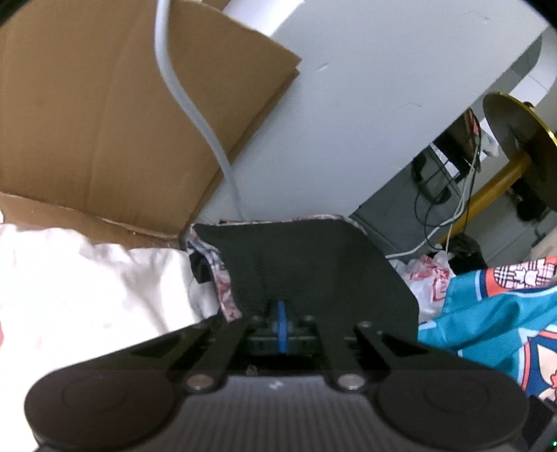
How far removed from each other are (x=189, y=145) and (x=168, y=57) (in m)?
0.081

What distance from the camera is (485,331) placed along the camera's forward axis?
0.784 feet

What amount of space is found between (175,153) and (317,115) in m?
0.129

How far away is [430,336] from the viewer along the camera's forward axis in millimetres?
302

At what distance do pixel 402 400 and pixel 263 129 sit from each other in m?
0.221

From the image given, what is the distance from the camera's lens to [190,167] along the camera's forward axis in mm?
203

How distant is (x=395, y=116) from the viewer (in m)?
0.231

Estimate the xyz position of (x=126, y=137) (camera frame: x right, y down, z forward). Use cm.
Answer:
(-11.6, -8.2, 16.3)

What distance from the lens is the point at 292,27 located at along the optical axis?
0.142m

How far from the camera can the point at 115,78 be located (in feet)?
0.401

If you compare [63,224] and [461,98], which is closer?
[63,224]

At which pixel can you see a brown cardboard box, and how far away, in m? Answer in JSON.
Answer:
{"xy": [104, 114], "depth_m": 0.142}

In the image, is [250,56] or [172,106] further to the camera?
[172,106]

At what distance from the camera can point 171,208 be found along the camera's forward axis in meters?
0.236

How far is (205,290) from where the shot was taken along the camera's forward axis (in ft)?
0.767

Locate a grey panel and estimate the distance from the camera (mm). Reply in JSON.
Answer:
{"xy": [365, 98], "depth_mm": 207}

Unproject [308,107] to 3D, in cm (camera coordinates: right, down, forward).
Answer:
(2.8, -12.1, 20.4)

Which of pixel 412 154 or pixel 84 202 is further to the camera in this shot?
pixel 412 154

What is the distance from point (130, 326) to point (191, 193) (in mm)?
129
